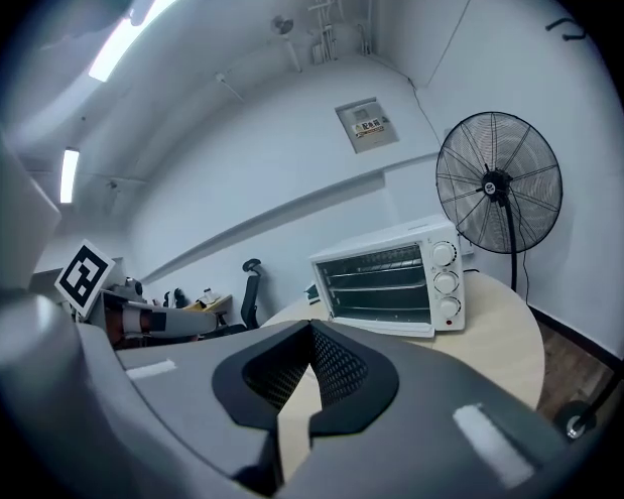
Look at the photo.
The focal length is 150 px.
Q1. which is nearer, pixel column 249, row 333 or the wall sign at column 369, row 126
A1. Pixel column 249, row 333.

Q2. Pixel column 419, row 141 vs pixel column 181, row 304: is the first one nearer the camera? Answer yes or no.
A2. Yes.

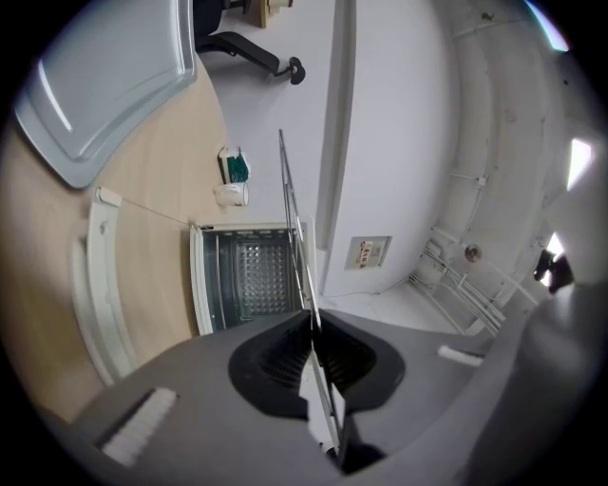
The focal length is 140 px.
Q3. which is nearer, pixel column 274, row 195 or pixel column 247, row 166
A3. Pixel column 247, row 166.

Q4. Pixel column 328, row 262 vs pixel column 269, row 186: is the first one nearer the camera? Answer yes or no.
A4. No.

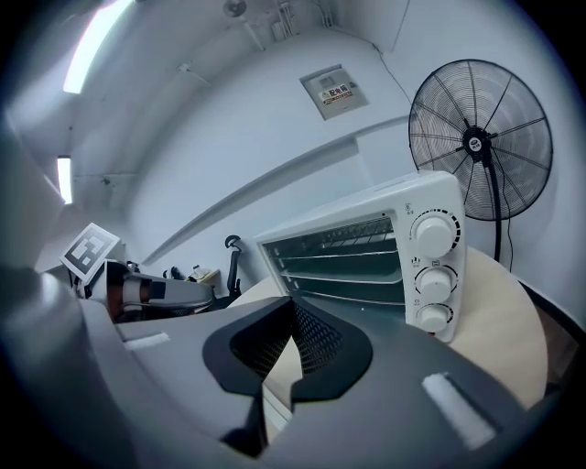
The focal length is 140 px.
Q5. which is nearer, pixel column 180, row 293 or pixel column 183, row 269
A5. Pixel column 180, row 293.

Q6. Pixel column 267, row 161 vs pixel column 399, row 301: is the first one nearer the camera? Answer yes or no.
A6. No.

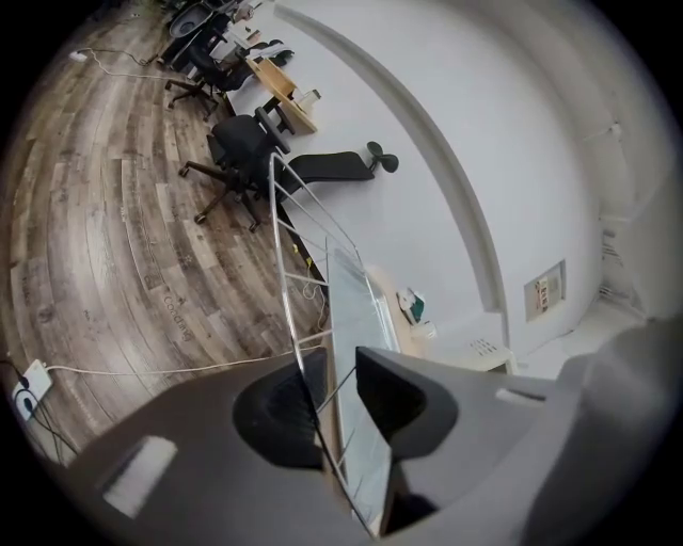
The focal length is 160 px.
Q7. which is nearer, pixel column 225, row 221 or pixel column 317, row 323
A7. Pixel column 225, row 221.

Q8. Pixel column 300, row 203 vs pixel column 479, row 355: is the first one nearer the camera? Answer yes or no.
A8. No.

